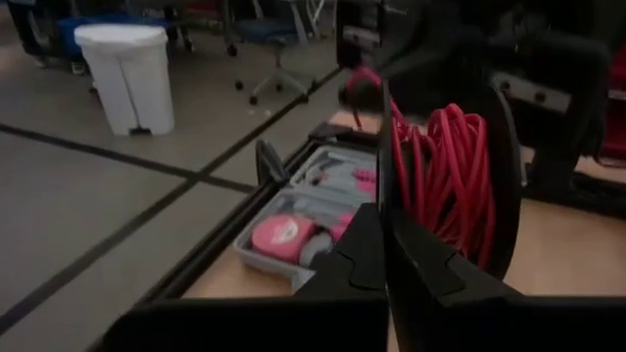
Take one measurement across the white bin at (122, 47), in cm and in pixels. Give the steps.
True size ≈ 64.3 cm
Edge pixels: (119, 25), (129, 134)
Size in pixels = √((129 - 119)² + (134 - 25)²) = 109 px
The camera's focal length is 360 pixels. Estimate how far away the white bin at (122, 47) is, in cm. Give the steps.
Depth = focal length · true size / size in pixels = 360 · 64.3 / 109 = 212.4 cm
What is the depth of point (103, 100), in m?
2.127
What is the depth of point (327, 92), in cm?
312.2
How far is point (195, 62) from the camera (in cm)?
361.2
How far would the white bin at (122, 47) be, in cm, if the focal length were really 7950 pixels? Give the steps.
Depth = focal length · true size / size in pixels = 7950 · 64.3 / 109 = 4689.8 cm
